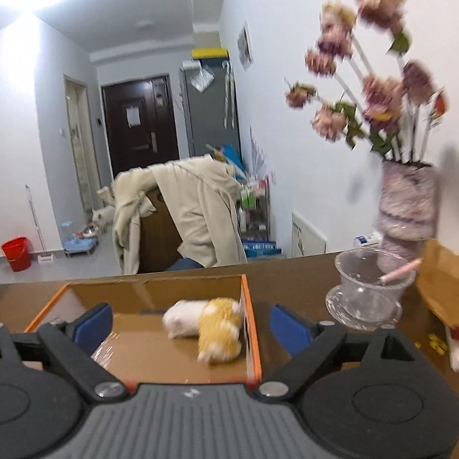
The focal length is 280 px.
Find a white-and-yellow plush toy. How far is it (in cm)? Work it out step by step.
Location: (220, 322)
Endpoints: (198, 330), (239, 331)
Span in pixels = sqrt((239 - 198)^2 + (331 - 330)^2) = 41 px
True span ≈ 5.8 cm
Depth = focal length * true span / span in pixels = 280 * 5.8 / 41 = 39.6 cm
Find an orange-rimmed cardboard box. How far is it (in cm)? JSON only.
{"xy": [138, 352], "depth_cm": 40.7}
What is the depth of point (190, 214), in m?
1.114
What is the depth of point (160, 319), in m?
0.484
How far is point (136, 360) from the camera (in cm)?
39.0
